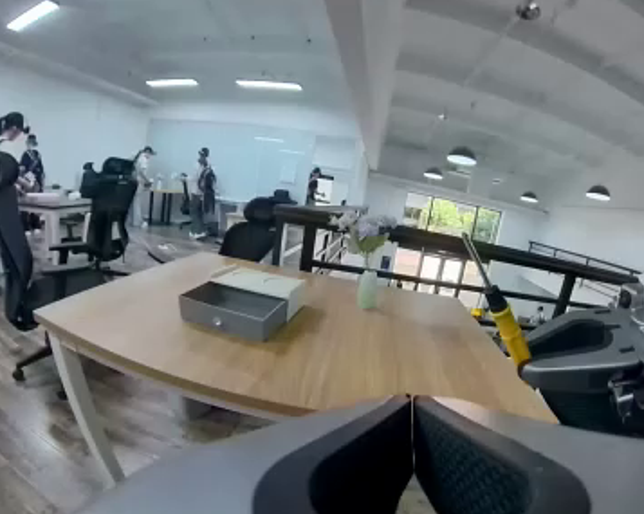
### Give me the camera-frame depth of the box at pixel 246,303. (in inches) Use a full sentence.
The range from the camera to the box at pixel 246,303 is 30.8in.

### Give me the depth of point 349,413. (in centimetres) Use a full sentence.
Along the camera's viewing axis, point 349,413 is 8.9cm out.

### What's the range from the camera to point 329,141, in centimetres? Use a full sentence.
Point 329,141 sits 565.0cm from the camera.

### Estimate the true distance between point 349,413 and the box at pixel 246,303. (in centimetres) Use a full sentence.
Between point 349,413 and the box at pixel 246,303, the distance is 73.2cm.

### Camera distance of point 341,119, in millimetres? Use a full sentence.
Relative to the camera, point 341,119 sits at a depth of 5307mm.

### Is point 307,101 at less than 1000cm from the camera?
yes

